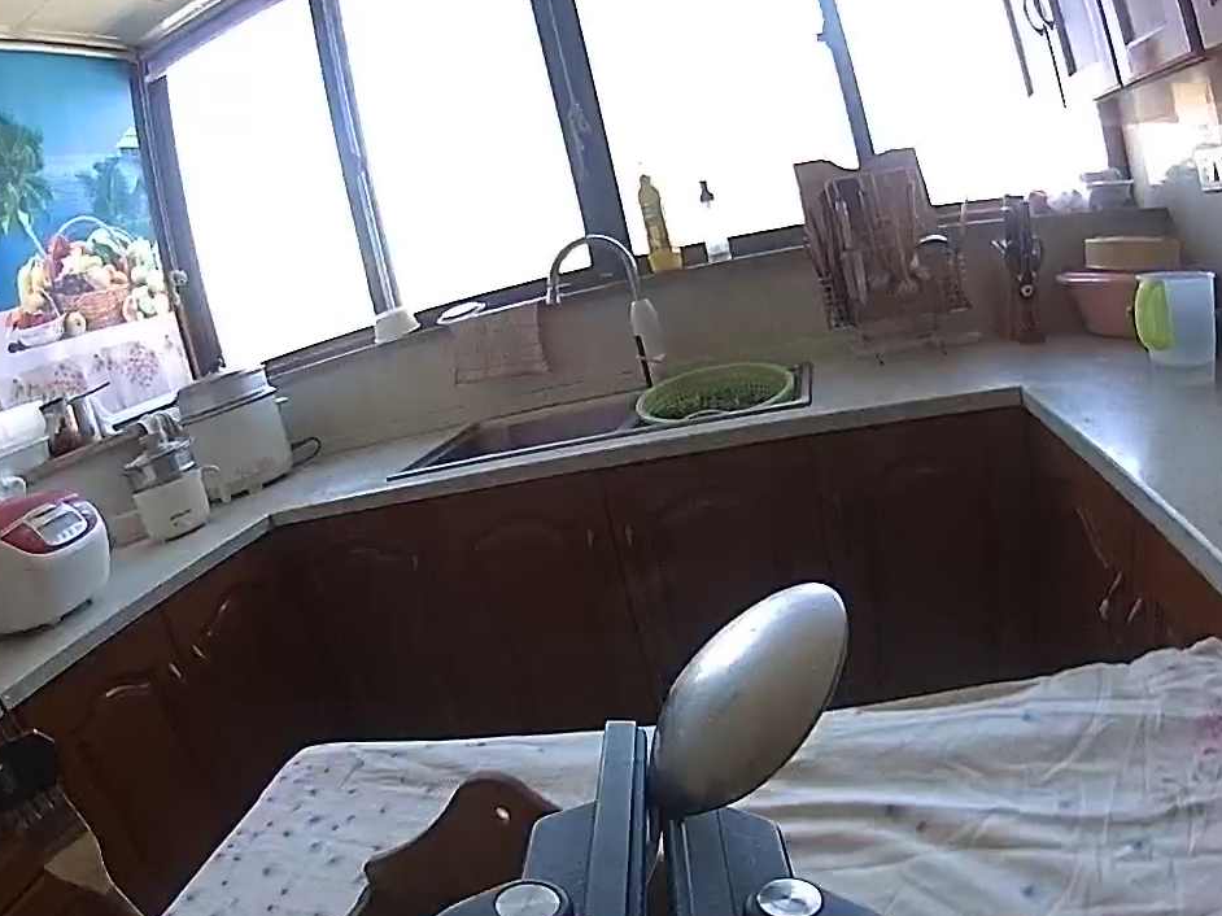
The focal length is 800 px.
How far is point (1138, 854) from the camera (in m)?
0.347
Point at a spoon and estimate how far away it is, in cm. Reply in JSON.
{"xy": [751, 692], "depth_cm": 9.5}
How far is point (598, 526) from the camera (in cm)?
136.5
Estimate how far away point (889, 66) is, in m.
1.610
